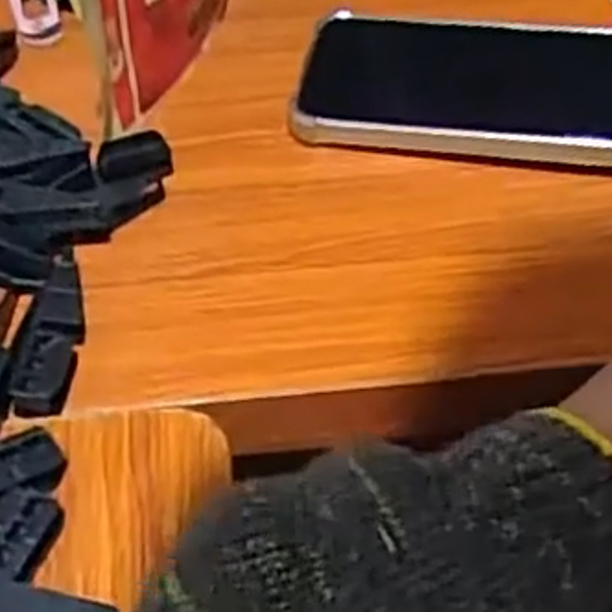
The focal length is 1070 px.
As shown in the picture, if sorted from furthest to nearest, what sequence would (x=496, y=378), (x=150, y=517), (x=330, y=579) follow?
(x=496, y=378) > (x=150, y=517) > (x=330, y=579)

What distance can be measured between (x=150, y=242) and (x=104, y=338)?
4.8 centimetres

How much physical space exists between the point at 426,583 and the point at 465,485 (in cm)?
2.5

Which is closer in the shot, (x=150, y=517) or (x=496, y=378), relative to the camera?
(x=150, y=517)

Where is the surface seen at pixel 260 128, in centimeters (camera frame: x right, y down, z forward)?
(-1.9, -7.3, 43.8)

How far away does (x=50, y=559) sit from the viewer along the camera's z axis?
0.30 meters

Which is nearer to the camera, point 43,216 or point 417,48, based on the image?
point 43,216

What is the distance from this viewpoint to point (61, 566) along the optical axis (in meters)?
0.30

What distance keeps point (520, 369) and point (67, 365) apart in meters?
0.15

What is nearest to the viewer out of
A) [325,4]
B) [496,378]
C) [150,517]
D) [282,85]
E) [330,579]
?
[330,579]

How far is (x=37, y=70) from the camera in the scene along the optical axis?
47.8 centimetres

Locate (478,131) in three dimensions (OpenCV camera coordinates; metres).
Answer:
(0.065, -0.066, 0.408)

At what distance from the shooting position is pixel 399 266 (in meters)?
0.38

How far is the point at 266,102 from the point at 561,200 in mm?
129

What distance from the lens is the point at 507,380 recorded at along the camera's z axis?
352mm

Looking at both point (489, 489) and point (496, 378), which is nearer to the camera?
point (489, 489)

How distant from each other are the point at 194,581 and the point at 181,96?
0.893 ft

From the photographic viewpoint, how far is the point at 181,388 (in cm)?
34.4

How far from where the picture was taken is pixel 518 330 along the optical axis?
0.36 m

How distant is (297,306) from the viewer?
0.37 meters

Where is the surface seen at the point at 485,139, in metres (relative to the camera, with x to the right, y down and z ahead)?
(0.069, -0.064, 0.410)

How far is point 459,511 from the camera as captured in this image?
22.6 centimetres

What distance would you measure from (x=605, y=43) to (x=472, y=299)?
0.506 ft
